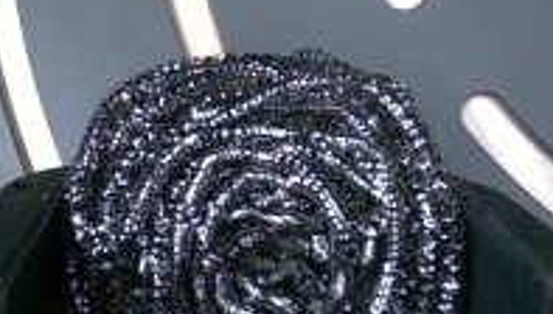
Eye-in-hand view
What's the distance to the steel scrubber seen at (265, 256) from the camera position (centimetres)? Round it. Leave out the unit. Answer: 7
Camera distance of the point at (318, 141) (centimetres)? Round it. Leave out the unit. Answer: 7
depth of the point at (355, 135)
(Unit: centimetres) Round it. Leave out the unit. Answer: 8
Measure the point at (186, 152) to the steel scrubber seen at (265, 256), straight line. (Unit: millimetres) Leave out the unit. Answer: 16
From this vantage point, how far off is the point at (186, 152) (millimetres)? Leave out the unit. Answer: 73
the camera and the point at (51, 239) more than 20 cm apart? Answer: No.
